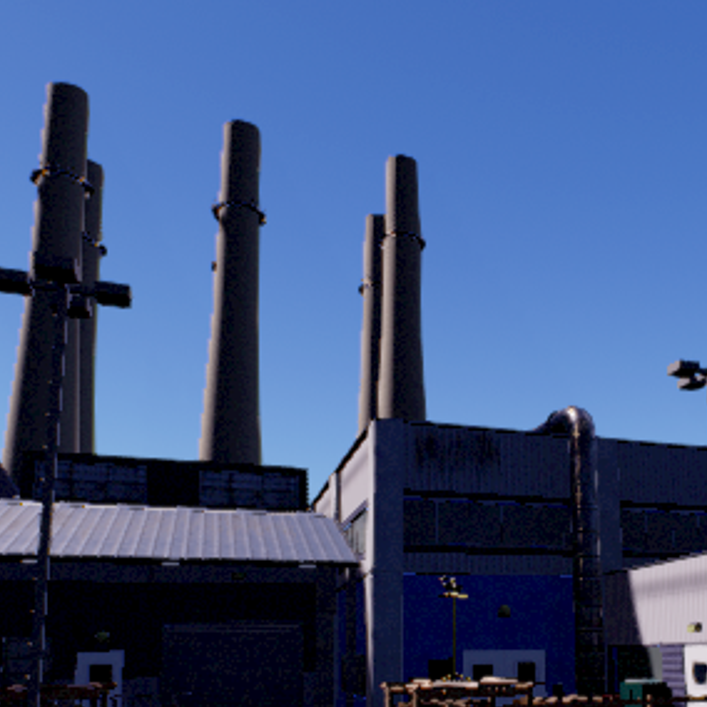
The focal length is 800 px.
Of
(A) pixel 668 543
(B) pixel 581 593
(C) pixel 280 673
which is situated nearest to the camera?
(B) pixel 581 593

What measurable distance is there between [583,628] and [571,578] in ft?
6.82

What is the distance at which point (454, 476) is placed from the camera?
26.6 metres

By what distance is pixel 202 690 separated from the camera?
29806 mm

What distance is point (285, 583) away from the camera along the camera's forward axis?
3146 centimetres

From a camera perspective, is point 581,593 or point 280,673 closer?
point 581,593

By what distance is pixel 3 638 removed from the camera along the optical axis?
29.4 m

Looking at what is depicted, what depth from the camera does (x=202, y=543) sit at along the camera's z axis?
27197 millimetres

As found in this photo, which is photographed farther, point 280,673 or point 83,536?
point 280,673

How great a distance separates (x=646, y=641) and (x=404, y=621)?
25.4 ft

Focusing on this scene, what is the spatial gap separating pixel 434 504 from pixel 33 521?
13224 millimetres

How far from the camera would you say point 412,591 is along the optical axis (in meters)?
24.9

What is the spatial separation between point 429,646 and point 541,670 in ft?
13.3

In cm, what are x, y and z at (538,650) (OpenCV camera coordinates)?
(611, 1003, 2494)

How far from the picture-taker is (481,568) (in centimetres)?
2556

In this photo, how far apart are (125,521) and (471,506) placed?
12114 mm

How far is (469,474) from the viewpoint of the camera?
26678mm

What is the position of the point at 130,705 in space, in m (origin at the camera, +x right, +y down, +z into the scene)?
(-7.94, 12.84, 29.06)

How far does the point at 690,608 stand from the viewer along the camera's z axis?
20534 mm

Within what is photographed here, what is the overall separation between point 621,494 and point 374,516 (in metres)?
9.19

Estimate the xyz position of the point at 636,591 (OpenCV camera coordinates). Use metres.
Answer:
(9.03, 7.64, 23.68)

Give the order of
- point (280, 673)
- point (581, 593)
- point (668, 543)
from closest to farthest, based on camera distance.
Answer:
point (581, 593) → point (668, 543) → point (280, 673)
